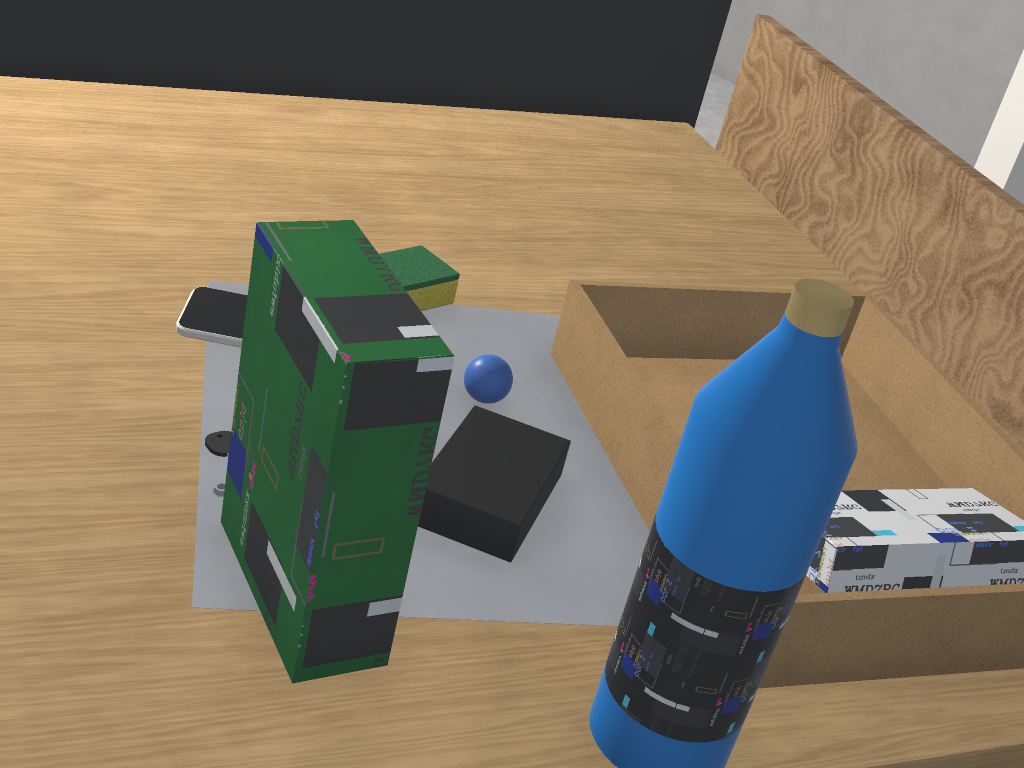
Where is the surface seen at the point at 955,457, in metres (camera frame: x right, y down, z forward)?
(0.368, 0.061, 1.123)

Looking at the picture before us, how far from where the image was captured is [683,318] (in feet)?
3.926

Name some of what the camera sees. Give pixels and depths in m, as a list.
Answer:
- box [918,541]: 0.950 m

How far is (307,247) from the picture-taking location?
0.775 m

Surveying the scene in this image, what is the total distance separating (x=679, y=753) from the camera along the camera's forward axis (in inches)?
30.54

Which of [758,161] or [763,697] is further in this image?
[758,161]

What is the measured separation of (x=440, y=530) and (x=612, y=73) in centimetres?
90.6

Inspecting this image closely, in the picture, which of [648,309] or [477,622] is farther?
[648,309]

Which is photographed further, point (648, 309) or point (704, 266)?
point (704, 266)

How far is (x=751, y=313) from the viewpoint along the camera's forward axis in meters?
1.216

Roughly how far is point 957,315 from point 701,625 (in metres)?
0.783

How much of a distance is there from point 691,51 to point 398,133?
0.416m

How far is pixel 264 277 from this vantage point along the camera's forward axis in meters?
0.784

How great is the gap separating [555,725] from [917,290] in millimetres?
815

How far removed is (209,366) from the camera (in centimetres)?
106.0

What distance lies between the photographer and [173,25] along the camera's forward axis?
57.85 inches

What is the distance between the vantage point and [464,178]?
1.466 m

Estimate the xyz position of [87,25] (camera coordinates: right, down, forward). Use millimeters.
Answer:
(-451, -381, 1439)
